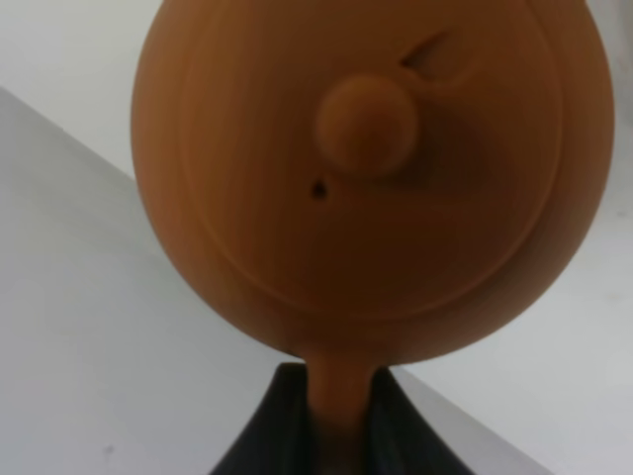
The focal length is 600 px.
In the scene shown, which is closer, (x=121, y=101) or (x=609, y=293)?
(x=609, y=293)

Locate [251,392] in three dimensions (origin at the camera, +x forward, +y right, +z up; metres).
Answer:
(0.343, -0.040, -0.086)

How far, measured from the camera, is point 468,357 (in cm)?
30.3

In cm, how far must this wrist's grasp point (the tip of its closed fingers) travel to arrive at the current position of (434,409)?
25.4

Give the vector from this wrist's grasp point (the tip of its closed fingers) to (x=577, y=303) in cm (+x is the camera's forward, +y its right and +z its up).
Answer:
(11.6, 9.8, 0.6)

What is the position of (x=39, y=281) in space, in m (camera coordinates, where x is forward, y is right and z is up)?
(0.327, -0.153, -0.022)

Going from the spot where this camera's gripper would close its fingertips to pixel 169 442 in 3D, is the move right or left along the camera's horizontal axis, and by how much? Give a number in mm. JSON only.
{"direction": "left", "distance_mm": 83}

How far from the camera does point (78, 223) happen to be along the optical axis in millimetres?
347

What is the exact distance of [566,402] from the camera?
0.293 metres

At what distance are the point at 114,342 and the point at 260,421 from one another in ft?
0.836

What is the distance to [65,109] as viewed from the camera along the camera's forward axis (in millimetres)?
305

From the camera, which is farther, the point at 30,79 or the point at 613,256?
the point at 30,79

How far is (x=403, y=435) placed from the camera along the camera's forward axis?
0.091m

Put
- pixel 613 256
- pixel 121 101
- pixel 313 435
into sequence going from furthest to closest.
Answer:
pixel 121 101, pixel 613 256, pixel 313 435

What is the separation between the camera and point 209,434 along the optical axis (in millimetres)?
325

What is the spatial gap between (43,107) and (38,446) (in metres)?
0.171

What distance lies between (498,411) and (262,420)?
0.856 ft

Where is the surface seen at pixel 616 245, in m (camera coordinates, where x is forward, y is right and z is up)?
(0.210, 0.102, -0.002)

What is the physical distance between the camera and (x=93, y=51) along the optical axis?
263 mm

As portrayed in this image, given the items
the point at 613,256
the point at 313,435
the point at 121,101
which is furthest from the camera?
the point at 121,101

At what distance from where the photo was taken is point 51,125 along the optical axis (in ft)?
1.060

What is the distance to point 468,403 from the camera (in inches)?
13.22

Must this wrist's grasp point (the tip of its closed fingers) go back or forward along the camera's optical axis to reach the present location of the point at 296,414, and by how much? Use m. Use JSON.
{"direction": "back", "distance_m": 0.025}

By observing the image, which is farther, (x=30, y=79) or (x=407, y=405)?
(x=30, y=79)

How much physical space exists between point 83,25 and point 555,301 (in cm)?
22.5
